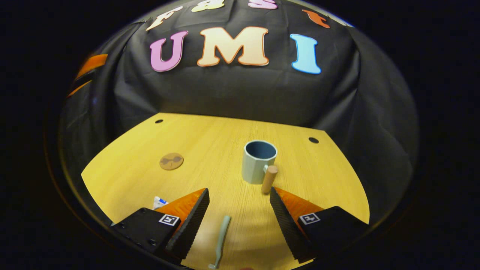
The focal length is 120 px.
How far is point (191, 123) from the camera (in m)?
0.596
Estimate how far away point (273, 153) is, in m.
0.278
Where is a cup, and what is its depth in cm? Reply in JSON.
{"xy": [258, 161], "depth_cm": 24.4}
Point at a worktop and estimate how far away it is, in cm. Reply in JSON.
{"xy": [210, 150], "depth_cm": 41.4}
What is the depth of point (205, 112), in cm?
67.6
